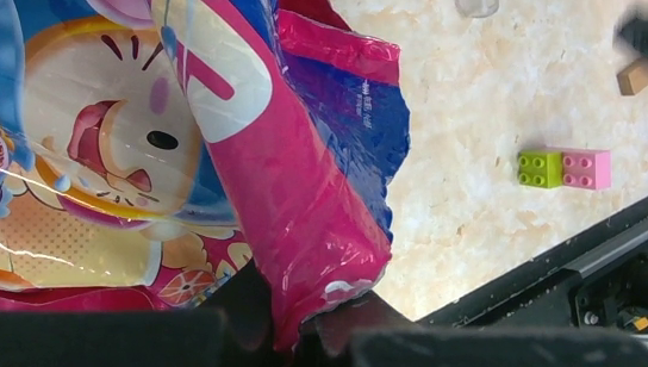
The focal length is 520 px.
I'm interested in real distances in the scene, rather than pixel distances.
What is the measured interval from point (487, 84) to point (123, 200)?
38.4 centimetres

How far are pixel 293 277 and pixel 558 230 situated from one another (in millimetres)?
503

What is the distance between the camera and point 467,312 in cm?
49.6

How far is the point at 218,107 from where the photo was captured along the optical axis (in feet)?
0.31

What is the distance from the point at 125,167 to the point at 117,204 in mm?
12

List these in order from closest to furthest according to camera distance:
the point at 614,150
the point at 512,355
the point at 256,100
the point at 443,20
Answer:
1. the point at 512,355
2. the point at 256,100
3. the point at 443,20
4. the point at 614,150

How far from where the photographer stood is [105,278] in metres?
0.16

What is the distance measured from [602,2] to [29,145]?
21.87 inches

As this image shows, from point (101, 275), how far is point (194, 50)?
9.3cm

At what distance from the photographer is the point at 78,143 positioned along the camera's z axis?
15.0 centimetres

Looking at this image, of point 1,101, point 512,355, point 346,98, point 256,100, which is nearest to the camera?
point 512,355

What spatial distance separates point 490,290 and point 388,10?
28.0cm

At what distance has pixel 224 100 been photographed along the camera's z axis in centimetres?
9.6

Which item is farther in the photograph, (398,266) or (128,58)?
(398,266)

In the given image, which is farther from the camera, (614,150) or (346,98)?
(614,150)

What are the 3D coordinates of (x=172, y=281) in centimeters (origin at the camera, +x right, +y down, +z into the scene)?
(-4.8, 3.1, 16.1)

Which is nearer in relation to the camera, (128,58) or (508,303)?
(128,58)

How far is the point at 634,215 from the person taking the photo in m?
0.59

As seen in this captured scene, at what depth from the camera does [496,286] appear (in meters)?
0.51

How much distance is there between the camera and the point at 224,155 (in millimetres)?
97

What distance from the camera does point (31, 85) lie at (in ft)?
0.48

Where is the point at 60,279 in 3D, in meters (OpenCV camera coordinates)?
(-0.082, 0.030, 0.156)

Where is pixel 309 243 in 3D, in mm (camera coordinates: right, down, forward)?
(-3, 11, 93)
